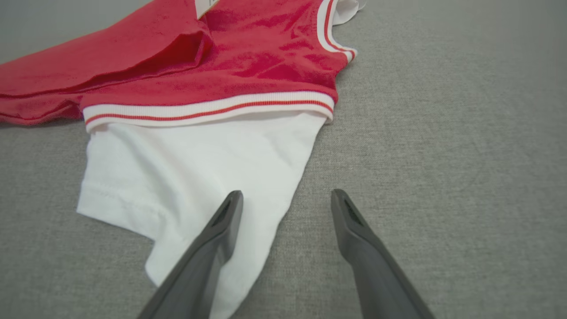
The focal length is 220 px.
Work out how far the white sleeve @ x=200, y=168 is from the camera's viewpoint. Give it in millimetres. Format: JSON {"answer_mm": 118}
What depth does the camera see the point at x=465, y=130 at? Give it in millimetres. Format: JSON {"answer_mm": 128}
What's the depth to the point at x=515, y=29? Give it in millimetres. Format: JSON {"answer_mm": 213}
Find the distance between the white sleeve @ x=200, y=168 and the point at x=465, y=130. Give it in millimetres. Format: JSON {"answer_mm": 156}
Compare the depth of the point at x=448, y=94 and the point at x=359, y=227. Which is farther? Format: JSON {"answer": "point at x=448, y=94"}
